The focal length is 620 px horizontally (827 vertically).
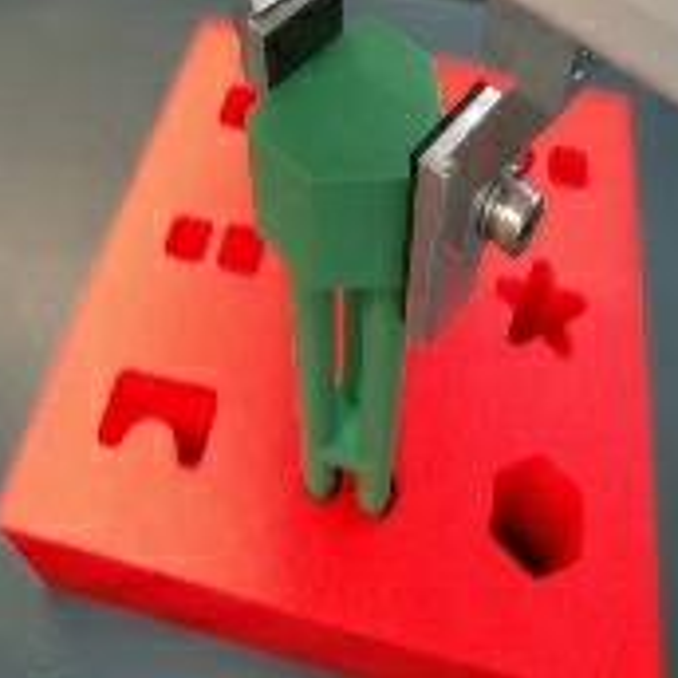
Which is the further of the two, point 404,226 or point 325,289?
point 325,289

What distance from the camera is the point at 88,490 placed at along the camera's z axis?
0.706 feet

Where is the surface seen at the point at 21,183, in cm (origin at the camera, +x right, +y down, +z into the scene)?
(-18.2, -6.7, 35.0)

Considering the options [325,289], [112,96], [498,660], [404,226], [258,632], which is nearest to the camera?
[404,226]

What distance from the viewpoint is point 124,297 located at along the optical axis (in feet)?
0.831

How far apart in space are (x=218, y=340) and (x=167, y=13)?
0.842ft

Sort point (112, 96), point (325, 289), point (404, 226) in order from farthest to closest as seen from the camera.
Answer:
point (112, 96), point (325, 289), point (404, 226)

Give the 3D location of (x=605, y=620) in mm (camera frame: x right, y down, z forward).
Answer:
(87, 69, 199)

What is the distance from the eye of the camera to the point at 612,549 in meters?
0.210

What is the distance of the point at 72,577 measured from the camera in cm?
23.2

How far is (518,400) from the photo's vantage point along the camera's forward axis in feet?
0.775

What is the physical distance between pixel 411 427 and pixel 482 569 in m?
0.046

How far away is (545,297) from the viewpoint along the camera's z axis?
0.885ft

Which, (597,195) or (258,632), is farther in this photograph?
(597,195)

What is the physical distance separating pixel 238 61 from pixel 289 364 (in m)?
0.146

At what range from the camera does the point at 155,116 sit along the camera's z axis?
1.240 ft

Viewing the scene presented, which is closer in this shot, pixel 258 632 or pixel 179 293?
pixel 258 632

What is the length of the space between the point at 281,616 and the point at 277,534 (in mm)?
21

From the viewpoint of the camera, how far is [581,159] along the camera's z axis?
29.8 centimetres

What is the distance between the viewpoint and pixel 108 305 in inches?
9.90

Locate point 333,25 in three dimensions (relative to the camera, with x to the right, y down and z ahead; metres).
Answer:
(-0.001, -0.056, 0.147)

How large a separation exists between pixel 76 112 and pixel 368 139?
0.308 m

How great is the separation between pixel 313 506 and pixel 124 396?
3.33 inches
